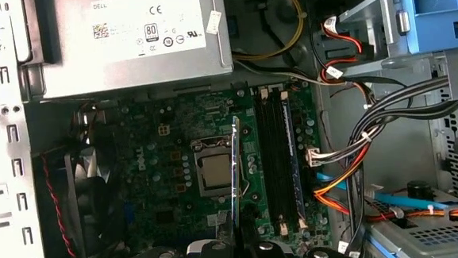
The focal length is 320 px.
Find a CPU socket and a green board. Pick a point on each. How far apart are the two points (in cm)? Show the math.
CPU socket: at (213, 151), depth ≈ 35.0 cm
Green board: at (168, 213), depth ≈ 35.3 cm
Difference in the image plane ≈ 8.6 cm
Depth difference = 35.3 - 35.0 = 0.3 cm
Straight-line distance = sqrt(difference in the image plane^2 + depth difference^2) = sqrt(8.6^2 + 0.3^2) = 8.6 cm
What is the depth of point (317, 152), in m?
0.330
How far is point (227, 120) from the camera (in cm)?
35.5
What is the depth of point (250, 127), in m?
0.354
